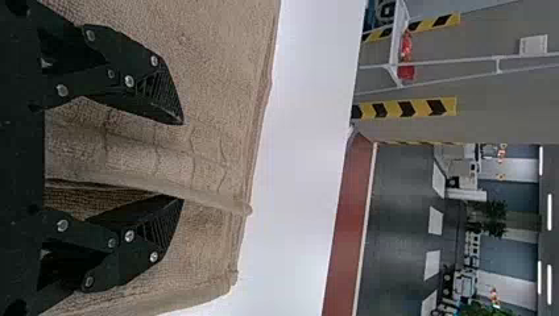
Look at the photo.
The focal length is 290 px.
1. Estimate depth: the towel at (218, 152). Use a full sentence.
The towel at (218, 152) has a depth from the camera of 0.250 m.
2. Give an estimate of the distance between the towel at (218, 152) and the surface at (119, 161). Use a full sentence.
The estimated distance from the surface at (119, 161) to the towel at (218, 152) is 0.088 m.
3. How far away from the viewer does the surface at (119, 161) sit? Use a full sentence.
The distance from the camera to the surface at (119, 161) is 0.175 m.
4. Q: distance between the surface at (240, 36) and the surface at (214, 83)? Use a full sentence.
The distance of the surface at (240, 36) from the surface at (214, 83) is about 0.058 m.
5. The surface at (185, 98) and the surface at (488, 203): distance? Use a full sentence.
The distance of the surface at (185, 98) from the surface at (488, 203) is about 13.446 m.
